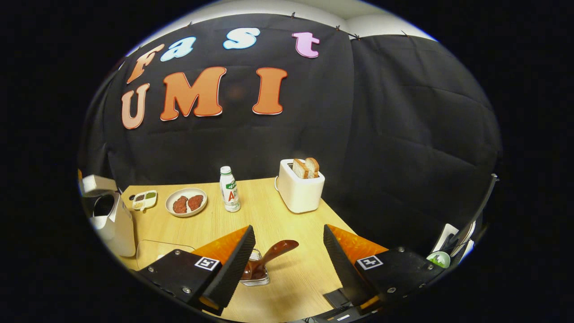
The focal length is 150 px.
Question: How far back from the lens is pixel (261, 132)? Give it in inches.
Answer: 29.4 inches

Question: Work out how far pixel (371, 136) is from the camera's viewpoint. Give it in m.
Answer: 0.715 meters

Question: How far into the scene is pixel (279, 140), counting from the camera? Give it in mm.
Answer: 802 millimeters

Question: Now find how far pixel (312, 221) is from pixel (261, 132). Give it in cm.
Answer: 55.6 centimeters

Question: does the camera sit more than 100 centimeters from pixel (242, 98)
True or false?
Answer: false

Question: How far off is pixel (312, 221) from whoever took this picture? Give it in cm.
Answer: 47.1 centimeters

